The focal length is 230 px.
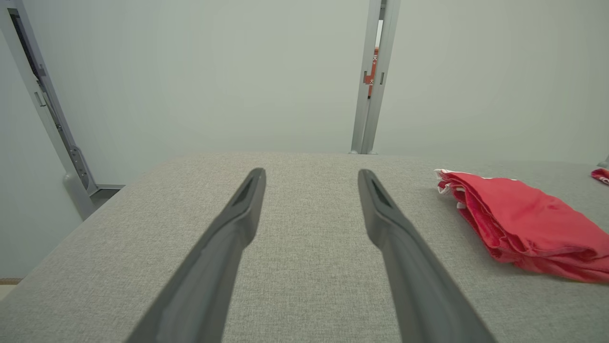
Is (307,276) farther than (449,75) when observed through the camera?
No

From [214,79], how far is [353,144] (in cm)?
49.6

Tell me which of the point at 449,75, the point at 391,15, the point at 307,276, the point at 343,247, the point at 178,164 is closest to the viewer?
the point at 307,276

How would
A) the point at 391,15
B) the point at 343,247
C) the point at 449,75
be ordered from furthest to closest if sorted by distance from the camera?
the point at 449,75 → the point at 391,15 → the point at 343,247

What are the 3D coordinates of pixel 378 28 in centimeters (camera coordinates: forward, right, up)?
(64.9, 20.6, 38.1)

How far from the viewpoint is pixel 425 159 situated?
487mm

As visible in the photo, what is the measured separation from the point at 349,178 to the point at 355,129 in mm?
427

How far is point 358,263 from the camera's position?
0.801 ft

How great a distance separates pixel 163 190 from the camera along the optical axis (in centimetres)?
36.3

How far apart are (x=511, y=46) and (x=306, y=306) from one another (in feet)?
2.926

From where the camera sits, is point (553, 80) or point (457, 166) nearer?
point (457, 166)

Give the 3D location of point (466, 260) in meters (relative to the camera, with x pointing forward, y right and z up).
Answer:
(0.249, 0.176, -0.106)

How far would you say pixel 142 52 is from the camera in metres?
0.663

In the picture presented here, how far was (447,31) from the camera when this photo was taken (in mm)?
642

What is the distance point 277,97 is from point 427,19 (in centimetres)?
47.9

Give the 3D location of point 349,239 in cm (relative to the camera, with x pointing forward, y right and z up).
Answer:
(27.0, 5.2, -8.9)

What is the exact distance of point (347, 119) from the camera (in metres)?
0.764

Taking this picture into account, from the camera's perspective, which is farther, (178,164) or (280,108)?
(280,108)

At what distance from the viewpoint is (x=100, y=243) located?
0.881 feet

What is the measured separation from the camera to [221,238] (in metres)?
0.068

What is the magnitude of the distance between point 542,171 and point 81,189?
1.145 m

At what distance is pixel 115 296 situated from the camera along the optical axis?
0.690 ft

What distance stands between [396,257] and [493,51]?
873mm
